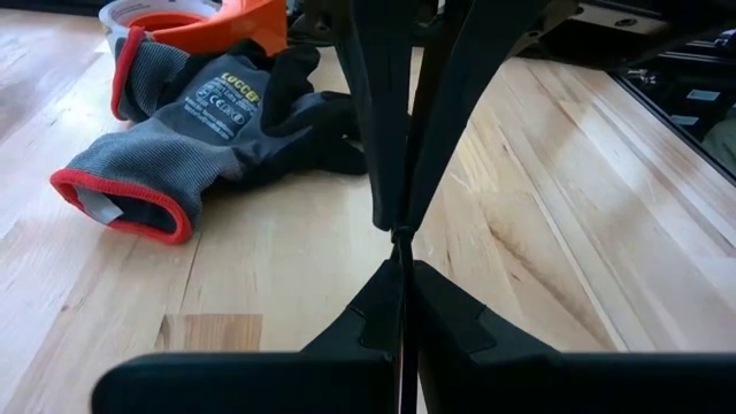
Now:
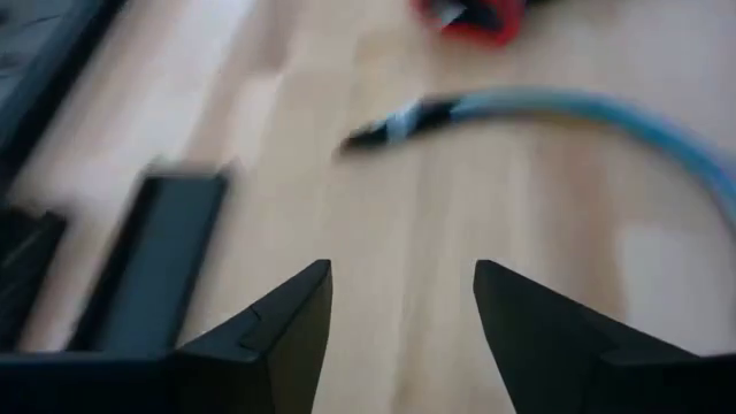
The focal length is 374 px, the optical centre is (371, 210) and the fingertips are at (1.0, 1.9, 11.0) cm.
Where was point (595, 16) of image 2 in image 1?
[289, 208]
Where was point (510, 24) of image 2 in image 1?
[177, 226]
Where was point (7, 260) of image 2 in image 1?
out of view
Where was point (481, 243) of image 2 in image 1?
out of view
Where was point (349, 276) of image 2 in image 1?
out of view
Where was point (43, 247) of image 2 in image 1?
out of view
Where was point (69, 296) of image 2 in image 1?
out of view
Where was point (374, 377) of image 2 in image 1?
out of view
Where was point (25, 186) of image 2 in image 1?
out of view
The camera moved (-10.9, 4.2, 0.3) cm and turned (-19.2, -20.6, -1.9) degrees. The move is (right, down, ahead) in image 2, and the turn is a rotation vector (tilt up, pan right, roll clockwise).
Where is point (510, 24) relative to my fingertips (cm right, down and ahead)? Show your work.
Same point in image 1: (177, 226)
Lens distortion: small
Without the rotation = (177, 226) rotated by (19.2, 20.6, 1.9) degrees = (324, 97)
Disparity in x = 324 - 510 = -186 px
Pixels from centre = 324 - 371 = -47 px
Depth = (focal length × move right - pixels from centre × move ahead) / disparity = (374 × (-10.9) - (-47) × 0.3) / (-186) = (-4076.6 - (-14.1)) / (-186) = -4062.5 / (-186) = 21.8 cm
Right of the camera = (x - centre x) × depth / focal length = (510 - 371) × 21.8 / 374 = 8.1 cm
Down from the camera = (y - centre y) × depth / focal length = (24 - 210) × 21.8 / 374 = -10.8 cm
Offset = (right, down, depth) - fingertips = (8.1, -10.8, 21.8) - (1.0, 1.9, 11.0) = (7.1, -12.7, 10.8) cm
Would closing now pinch that exact spot? no
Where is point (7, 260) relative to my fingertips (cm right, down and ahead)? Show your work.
Same point in image 1: out of view, so can't triangulate
Depth ≈ 19.5 cm
Right of the camera ≈ -19.2 cm
Down from the camera ≈ 2.6 cm
Offset = (right, down, depth) - fingertips = (-19.2, 2.6, 19.5) - (1.0, 1.9, 11.0) = (-20.2, 0.7, 8.5) cm
Would closing now pinch that exact spot? no
